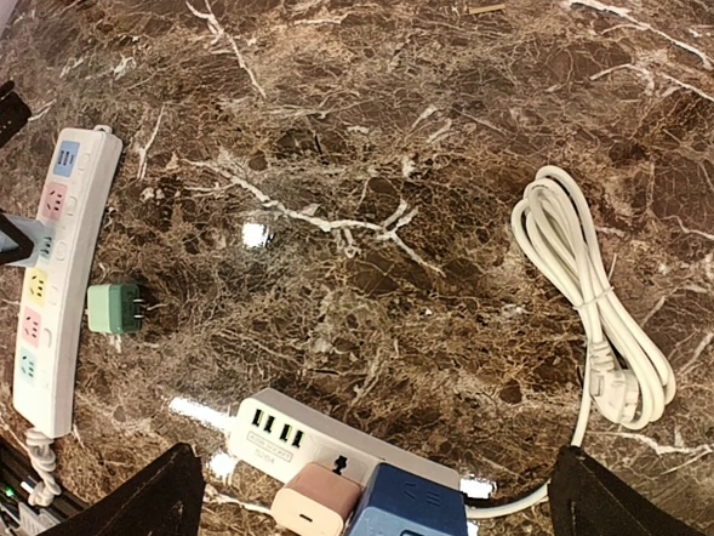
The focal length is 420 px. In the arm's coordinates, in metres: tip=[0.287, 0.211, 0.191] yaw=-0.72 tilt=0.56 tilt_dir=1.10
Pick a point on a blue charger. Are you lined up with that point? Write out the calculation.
Blue charger: at (407, 514)
Going straight down, the gripper lands at: (420, 367)
Gap right in the image: about 0.000 m
Gap up in the image: about -0.065 m
Image right, in the arm's axes = (cos(yaw), sin(yaw)) = (cos(-0.72), sin(-0.72)) = (0.752, -0.659)
Image up, in the arm's axes = (-sin(yaw), cos(yaw)) = (0.659, 0.752)
Move = gap right * image right + gap up * image up = 0.000 * (0.752, -0.659) + (-0.065) * (0.659, 0.752) = (-0.043, -0.049) m
Target = tip + move = (0.287, 0.211) + (-0.043, -0.049) = (0.244, 0.162) m
Length of the move = sqrt((-0.043)^2 + (-0.049)^2) = 0.065 m
Lined up (within 0.02 m)? 0.065 >= 0.02, so no
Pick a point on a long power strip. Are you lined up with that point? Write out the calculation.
Long power strip: at (87, 154)
Going straight down, the gripper lands at: (420, 367)
Gap right in the image: about -0.289 m
Gap up in the image: about 0.172 m
Image right, in the arm's axes = (cos(yaw), sin(yaw)) = (cos(-0.72), sin(-0.72)) = (0.752, -0.659)
Image up, in the arm's axes = (-sin(yaw), cos(yaw)) = (0.659, 0.752)
Move = gap right * image right + gap up * image up = -0.289 * (0.752, -0.659) + 0.172 * (0.659, 0.752) = (-0.104, 0.320) m
Target = tip + move = (0.287, 0.211) + (-0.104, 0.320) = (0.183, 0.531) m
Length of the move = sqrt((-0.104)^2 + 0.320^2) = 0.336 m
Lined up (within 0.02 m)? 0.336 >= 0.02, so no
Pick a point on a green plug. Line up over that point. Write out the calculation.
Green plug: at (114, 304)
Going straight down, the gripper lands at: (420, 367)
Gap right in the image: about -0.240 m
Gap up in the image: about 0.038 m
Image right, in the arm's axes = (cos(yaw), sin(yaw)) = (cos(-0.72), sin(-0.72)) = (0.752, -0.659)
Image up, in the arm's axes = (-sin(yaw), cos(yaw)) = (0.659, 0.752)
Move = gap right * image right + gap up * image up = -0.240 * (0.752, -0.659) + 0.038 * (0.659, 0.752) = (-0.155, 0.187) m
Target = tip + move = (0.287, 0.211) + (-0.155, 0.187) = (0.132, 0.398) m
Length of the move = sqrt((-0.155)^2 + 0.187^2) = 0.243 m
Lined up before moving (within 0.02 m)? 0.243 >= 0.02, so no
